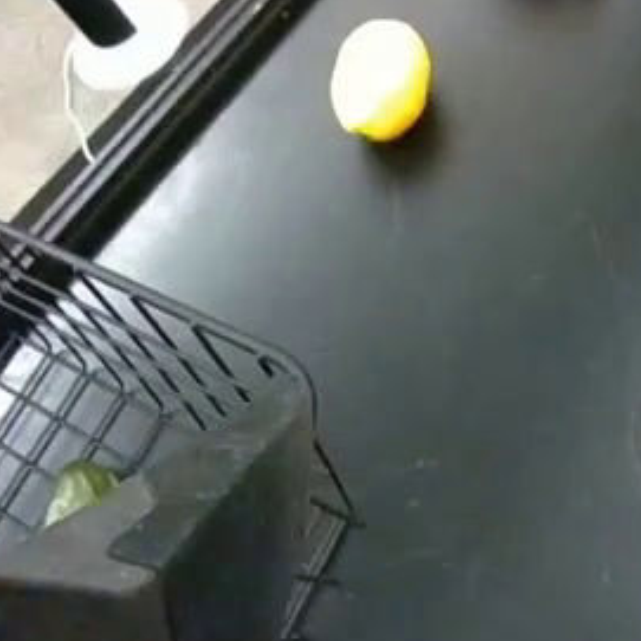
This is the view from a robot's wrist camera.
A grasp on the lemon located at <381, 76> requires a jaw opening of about 49 millimetres.
